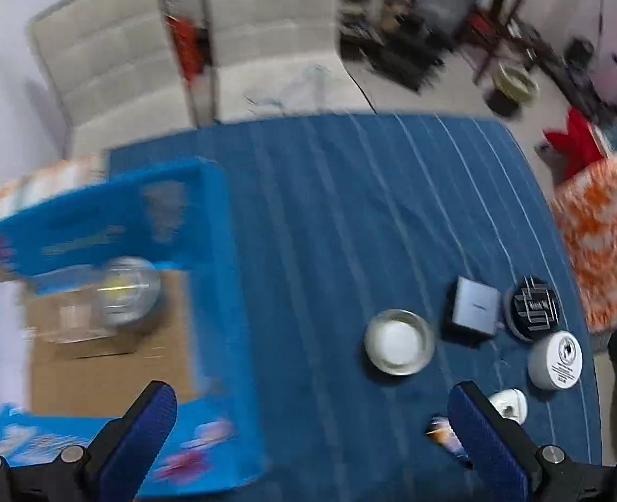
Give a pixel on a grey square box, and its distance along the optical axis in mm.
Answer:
[474,305], 319 mm

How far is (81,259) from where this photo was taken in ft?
0.995

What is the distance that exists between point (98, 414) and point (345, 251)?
331mm

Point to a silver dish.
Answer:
[399, 341]

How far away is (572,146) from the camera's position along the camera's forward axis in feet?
3.937

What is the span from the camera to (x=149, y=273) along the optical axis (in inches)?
11.23

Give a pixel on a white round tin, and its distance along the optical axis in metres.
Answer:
[556,359], 0.289 metres

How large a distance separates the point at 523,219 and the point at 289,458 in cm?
42.6

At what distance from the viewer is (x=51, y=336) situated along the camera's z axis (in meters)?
0.300

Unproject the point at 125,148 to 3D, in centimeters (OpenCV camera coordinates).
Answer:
(-25.8, -15.2, 40.6)

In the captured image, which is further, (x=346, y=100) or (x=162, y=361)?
(x=346, y=100)

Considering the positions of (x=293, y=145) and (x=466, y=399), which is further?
(x=293, y=145)

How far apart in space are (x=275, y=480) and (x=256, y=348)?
136 millimetres

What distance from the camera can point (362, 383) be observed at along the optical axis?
308 mm

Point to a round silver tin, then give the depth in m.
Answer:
[127,294], 0.270 m

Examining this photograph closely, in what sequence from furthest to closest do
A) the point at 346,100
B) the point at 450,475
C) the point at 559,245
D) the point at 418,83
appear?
the point at 418,83 → the point at 346,100 → the point at 559,245 → the point at 450,475

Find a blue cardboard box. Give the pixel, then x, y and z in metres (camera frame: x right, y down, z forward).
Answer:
(222,264), at (-0.062, 0.009, 0.234)

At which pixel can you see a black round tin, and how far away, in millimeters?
(533,305), 324 millimeters

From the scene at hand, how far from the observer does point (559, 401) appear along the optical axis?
0.301 meters

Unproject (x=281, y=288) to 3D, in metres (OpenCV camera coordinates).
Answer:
(-0.028, 0.039, 0.342)

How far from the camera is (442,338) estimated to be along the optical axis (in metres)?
0.329

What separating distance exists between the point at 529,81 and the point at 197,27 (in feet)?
6.073

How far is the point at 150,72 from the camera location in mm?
829
